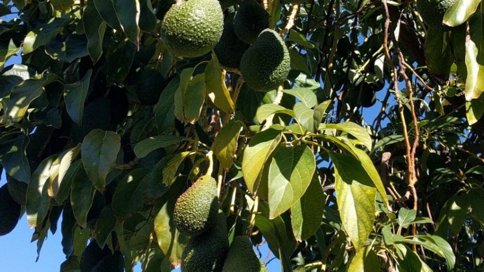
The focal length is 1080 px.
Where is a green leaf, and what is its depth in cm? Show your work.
Location: (479, 56)
Edge pixels: (476, 98), (482, 12)
Size in the image = sqrt((482 - 476)^2 + (98 - 12)^2) = 86 px
Actual size ≈ 11.3 cm
Depth = focal length * actual size / size in the image = 1080 * 11.3 / 86 = 141.9 cm
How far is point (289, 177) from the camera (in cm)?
125.8
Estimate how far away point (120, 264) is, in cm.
161.7
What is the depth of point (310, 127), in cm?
130.8
